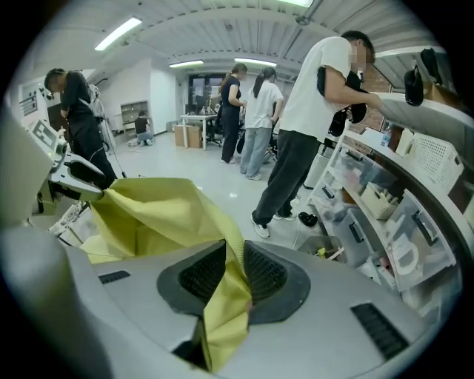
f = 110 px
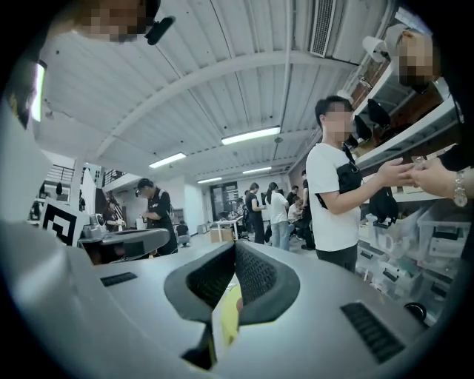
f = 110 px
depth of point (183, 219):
4.28 metres.
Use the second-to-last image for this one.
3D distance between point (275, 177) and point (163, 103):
4.79 metres.
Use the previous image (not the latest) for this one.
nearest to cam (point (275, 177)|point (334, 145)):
Point (275, 177).
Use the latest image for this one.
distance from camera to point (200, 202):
5.26 metres.
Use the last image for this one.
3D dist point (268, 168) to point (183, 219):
4.03 metres.
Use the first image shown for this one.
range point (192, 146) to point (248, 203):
2.06 metres.
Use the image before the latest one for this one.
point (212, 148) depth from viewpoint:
2.60 metres.
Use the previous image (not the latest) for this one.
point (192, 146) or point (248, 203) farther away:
Point (192, 146).
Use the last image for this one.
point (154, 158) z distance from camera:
2.90 metres.
